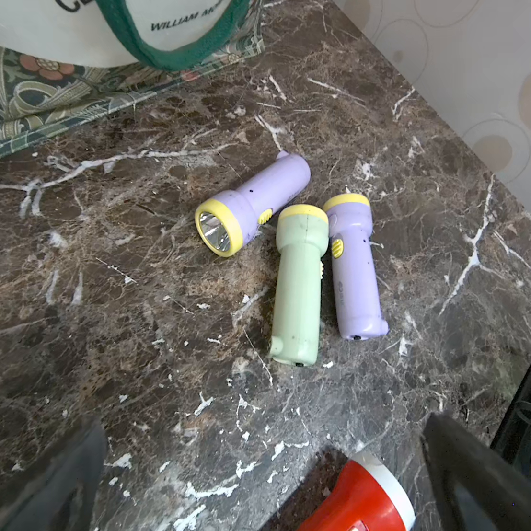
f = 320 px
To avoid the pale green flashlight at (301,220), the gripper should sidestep left.
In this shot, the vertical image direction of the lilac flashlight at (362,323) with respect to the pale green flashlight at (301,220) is down.
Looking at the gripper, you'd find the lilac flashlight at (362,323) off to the right in this shot.
